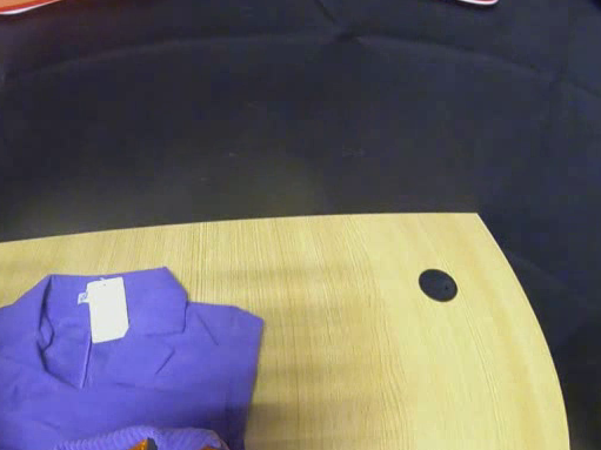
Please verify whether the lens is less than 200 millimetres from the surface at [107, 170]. No
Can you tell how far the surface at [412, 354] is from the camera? 38.7 centimetres
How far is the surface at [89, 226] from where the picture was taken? 49.0 centimetres
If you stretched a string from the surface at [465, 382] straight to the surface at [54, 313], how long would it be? 50.3 centimetres
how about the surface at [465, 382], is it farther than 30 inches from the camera No
